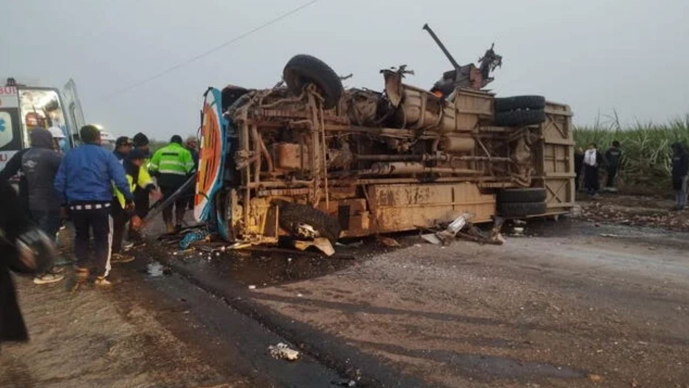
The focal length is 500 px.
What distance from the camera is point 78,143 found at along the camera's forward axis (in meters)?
9.50

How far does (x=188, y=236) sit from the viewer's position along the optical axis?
722 centimetres

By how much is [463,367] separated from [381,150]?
4.96 meters

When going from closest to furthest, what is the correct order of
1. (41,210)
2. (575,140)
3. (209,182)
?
(41,210), (209,182), (575,140)

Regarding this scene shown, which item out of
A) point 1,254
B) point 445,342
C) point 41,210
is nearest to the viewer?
point 1,254

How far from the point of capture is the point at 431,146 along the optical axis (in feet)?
26.5

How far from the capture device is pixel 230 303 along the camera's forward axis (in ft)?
15.2

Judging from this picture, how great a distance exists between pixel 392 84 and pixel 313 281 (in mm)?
3340

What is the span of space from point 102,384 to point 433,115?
6.04 meters

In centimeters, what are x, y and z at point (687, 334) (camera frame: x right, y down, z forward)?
(256, 105, 375)

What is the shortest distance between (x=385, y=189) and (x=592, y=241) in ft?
11.6

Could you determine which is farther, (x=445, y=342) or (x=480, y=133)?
(x=480, y=133)

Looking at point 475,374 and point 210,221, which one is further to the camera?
point 210,221

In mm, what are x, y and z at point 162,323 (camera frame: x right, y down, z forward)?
(-1470, 1043, 4055)

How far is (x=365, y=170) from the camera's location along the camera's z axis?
750 cm

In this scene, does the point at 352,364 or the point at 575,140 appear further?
the point at 575,140

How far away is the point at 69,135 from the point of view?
9.64 m

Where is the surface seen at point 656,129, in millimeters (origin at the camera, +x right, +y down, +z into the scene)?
(10179, -2113, 16328)

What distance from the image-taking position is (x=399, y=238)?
7.82 meters

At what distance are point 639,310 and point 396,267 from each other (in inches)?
99.9

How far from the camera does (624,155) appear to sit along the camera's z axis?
1617 cm

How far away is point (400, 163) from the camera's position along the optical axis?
752 centimetres

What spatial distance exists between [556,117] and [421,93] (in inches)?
148
